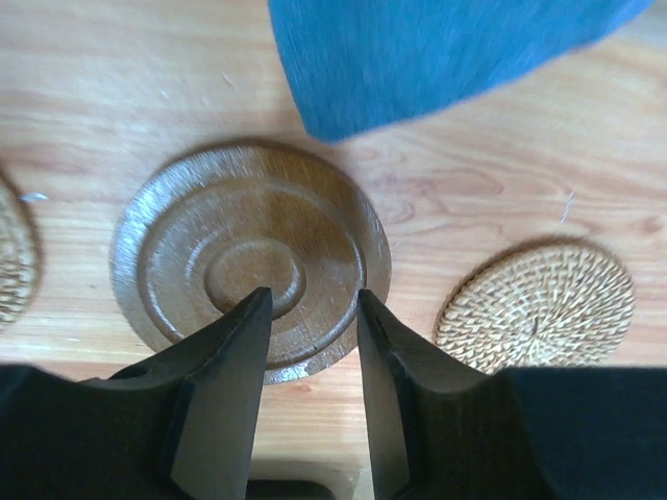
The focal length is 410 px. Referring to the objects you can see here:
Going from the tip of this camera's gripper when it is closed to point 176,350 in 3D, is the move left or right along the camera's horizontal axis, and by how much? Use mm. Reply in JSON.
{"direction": "left", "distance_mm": 27}

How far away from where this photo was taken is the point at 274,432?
8.62 inches

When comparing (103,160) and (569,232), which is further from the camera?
(569,232)

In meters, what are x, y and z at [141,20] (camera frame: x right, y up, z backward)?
(-0.059, 0.071, -0.125)

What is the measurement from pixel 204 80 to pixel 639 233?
19.8 centimetres

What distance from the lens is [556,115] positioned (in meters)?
0.154

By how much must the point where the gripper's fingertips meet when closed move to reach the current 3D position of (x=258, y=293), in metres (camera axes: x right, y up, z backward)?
(-0.018, 0.004, 0.010)

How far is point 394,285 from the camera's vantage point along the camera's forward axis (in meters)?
0.183

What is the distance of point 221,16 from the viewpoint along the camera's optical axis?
0.127 m

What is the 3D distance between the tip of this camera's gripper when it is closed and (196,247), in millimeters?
50

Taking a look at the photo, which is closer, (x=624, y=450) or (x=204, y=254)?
(x=624, y=450)

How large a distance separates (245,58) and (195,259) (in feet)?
0.249

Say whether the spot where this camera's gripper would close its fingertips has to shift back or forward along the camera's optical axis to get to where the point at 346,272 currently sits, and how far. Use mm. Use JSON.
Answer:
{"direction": "forward", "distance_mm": 20}

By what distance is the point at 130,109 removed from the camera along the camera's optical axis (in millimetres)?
136

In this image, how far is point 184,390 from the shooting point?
6.3 centimetres

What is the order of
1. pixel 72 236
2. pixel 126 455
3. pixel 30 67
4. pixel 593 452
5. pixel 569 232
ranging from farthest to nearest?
pixel 569 232, pixel 72 236, pixel 30 67, pixel 126 455, pixel 593 452

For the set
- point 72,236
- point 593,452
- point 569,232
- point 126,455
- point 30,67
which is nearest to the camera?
point 593,452

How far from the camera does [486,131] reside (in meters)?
0.154

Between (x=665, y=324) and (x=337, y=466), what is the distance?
0.198 metres

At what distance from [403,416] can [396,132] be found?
0.370 feet

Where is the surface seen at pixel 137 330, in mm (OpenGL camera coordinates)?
(-81, -35, -168)

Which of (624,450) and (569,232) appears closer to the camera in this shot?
(624,450)

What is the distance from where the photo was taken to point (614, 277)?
0.617 ft

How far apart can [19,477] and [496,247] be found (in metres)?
0.178

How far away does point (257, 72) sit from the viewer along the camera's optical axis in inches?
5.33

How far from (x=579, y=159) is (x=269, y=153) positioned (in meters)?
0.126

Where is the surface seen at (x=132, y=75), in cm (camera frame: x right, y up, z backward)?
(-6.5, 5.6, -13.2)
